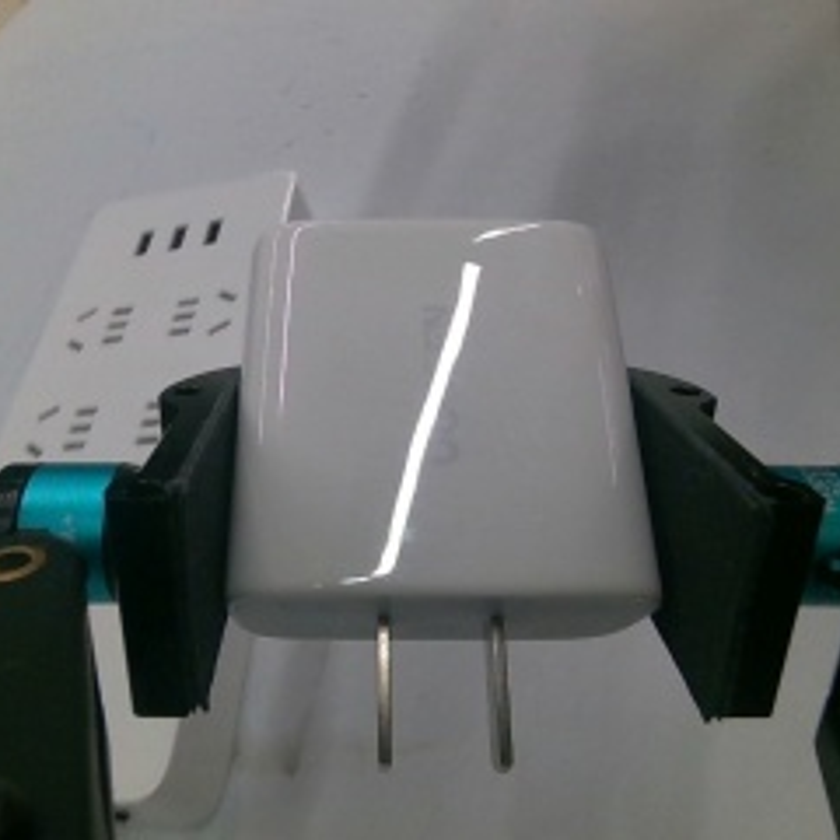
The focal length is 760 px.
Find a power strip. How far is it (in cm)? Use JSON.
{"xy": [145, 327], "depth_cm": 25.0}
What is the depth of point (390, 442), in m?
0.092
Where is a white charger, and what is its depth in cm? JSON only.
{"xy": [439, 516], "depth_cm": 8.8}
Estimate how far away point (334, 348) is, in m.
0.098
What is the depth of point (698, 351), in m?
0.222
